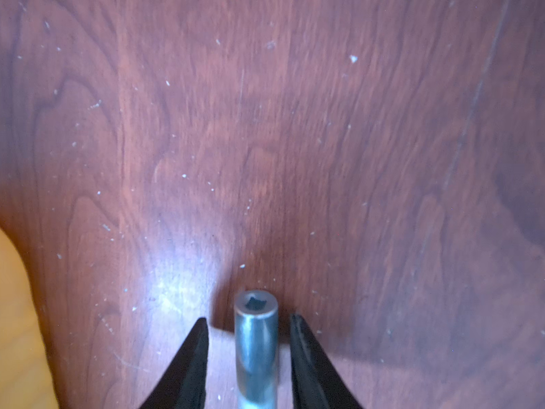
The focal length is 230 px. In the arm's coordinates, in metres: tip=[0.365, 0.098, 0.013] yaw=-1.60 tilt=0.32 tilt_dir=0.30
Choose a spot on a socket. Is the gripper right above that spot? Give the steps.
Socket: at (257, 339)
Where the gripper would land: (256, 332)
Error right in the picture ≈ 0.001 m
Error up in the picture ≈ 0.006 m (measured parallel to the ground, though from here the point appears below the landing spot)
Picture right, in the arm's axes = (cos(yaw), sin(yaw)) = (cos(-1.60), sin(-1.60)) = (-0.029, -1.000)
Picture up, in the arm's axes = (-sin(yaw), cos(yaw)) = (1.000, -0.029)
Move = error right · picture right + error up · picture up = 0.001 · (-0.029, -1.000) + 0.006 · (1.000, -0.029) = (0.006, -0.001) m
New position = tip + move = (0.365, 0.098) + (0.006, -0.001) = (0.371, 0.097) m
Distance to move = √(0.006² + (-0.001)²) = 0.006 m
Lined up (within 0.02 m)? 0.006 < 0.02, so yes
